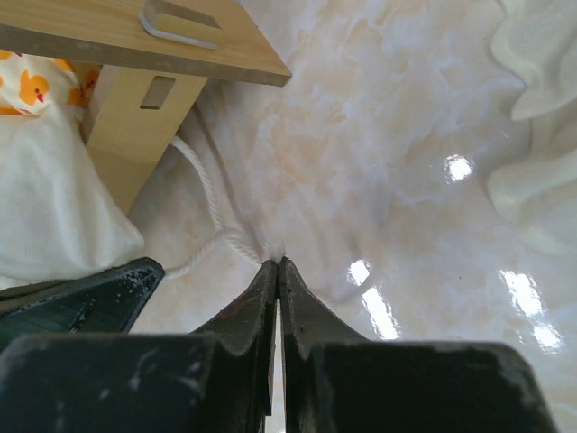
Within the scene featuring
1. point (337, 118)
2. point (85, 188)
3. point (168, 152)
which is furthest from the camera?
point (168, 152)

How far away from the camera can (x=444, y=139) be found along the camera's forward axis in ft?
0.562

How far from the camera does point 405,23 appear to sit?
0.171m

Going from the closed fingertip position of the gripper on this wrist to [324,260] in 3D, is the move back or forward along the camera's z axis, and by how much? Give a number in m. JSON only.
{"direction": "forward", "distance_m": 0.079}

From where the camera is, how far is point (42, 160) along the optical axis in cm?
16.4

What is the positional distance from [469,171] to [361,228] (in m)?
0.065

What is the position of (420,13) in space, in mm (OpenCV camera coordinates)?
(63, -98, 166)

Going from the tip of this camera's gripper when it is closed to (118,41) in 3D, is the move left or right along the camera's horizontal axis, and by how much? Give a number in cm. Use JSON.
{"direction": "left", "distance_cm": 6.0}

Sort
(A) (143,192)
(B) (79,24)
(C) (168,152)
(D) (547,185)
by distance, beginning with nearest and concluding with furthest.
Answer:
(B) (79,24) → (D) (547,185) → (C) (168,152) → (A) (143,192)

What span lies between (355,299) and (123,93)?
0.561ft

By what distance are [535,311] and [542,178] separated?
0.062m

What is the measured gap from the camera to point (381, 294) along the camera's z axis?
8.22 inches

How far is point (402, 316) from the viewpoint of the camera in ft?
0.668

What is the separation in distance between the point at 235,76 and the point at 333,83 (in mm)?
55

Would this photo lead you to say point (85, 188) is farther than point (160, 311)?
No

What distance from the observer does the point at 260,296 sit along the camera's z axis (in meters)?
0.104

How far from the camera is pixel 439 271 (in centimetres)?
18.6

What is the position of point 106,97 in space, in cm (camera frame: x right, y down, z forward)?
(-8.4, -5.6, 16.2)

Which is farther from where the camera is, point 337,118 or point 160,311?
point 160,311

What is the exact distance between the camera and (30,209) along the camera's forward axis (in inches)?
6.56

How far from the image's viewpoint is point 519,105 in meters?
0.150

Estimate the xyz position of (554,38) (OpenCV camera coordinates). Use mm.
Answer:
(98, -67, 129)

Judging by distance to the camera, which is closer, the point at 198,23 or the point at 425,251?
the point at 198,23

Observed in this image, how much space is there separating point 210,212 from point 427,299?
0.165 metres

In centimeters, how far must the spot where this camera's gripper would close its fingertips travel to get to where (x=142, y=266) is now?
8.7

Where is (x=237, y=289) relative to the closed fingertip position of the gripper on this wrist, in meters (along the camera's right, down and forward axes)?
(-0.037, 0.036, 0.134)

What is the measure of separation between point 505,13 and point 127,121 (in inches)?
7.19
